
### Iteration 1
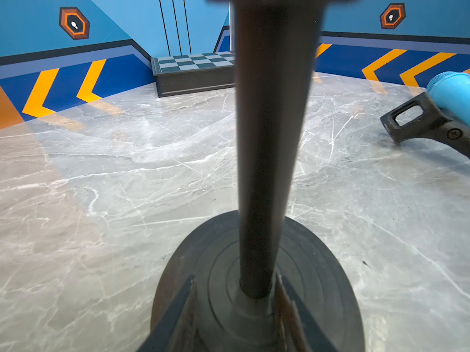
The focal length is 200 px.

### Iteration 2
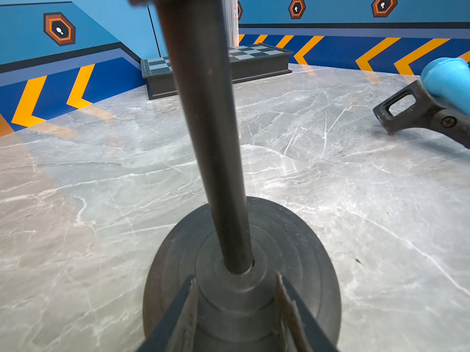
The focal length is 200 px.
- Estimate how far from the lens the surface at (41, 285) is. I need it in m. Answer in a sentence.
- Its depth is about 0.133 meters.
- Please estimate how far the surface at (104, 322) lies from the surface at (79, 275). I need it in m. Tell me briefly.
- Around 0.040 meters, point to point.
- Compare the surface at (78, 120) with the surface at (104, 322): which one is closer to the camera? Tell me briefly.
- The surface at (104, 322), I think.
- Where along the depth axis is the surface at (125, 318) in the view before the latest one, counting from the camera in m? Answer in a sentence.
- The surface at (125, 318) in the view before the latest one sits about 0.115 meters away.
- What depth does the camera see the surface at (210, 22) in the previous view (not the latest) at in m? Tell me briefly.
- Approximately 0.567 meters.
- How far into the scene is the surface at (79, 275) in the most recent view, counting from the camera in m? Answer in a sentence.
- The camera is 0.136 meters from the surface at (79, 275) in the most recent view.
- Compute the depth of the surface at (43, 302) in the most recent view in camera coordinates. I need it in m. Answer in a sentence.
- The depth is 0.125 meters.
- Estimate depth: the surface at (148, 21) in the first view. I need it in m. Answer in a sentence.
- It's roughly 0.439 meters from the lens.
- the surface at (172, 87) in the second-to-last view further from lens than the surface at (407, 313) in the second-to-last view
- yes
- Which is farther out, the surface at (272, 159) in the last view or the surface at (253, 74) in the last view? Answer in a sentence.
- The surface at (253, 74) in the last view is further away.
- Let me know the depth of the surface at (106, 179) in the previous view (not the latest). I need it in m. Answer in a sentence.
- I'd estimate 0.204 meters.
